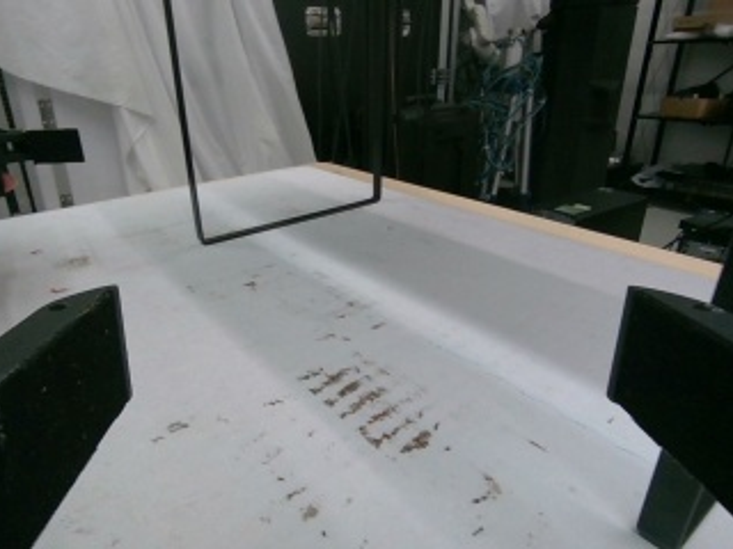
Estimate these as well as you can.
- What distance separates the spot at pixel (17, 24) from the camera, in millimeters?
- 1423 millimetres
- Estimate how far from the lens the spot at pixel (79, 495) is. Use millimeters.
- 177 millimetres
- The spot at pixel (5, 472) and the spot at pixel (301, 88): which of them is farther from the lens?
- the spot at pixel (301, 88)
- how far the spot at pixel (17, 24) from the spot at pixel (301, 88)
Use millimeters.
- 1014 millimetres
